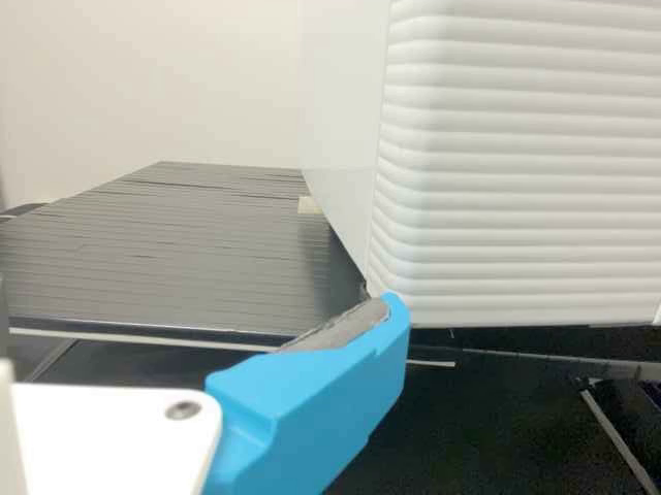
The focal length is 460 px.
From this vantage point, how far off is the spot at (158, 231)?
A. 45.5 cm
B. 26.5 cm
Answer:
A
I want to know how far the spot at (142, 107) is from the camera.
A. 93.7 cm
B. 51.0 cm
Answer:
A
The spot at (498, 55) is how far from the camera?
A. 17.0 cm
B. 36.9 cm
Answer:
A
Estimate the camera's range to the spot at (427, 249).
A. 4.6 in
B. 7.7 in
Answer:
B
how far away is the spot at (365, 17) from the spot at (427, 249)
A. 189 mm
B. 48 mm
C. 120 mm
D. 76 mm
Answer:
C
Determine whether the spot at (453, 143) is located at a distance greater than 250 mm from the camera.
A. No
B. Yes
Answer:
A
